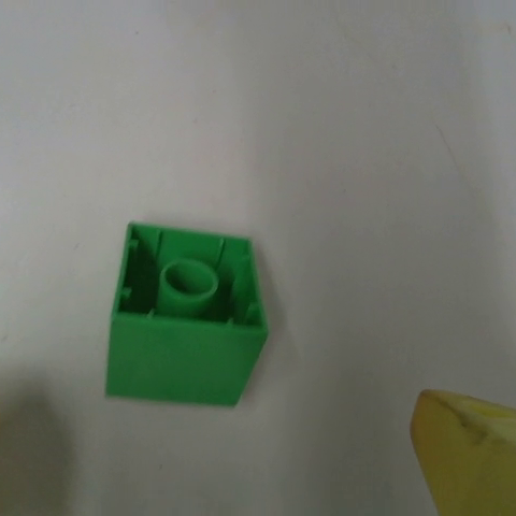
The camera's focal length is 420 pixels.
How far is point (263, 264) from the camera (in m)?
0.119
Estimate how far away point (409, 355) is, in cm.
12.3
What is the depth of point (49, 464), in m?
0.106
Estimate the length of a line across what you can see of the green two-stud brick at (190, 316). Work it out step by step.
Physical size ~ 4.0 cm
Edges: (181, 401), (199, 232)
Size in pixels = sqrt((199 - 181)**2 + (401 - 232)**2) = 170 px
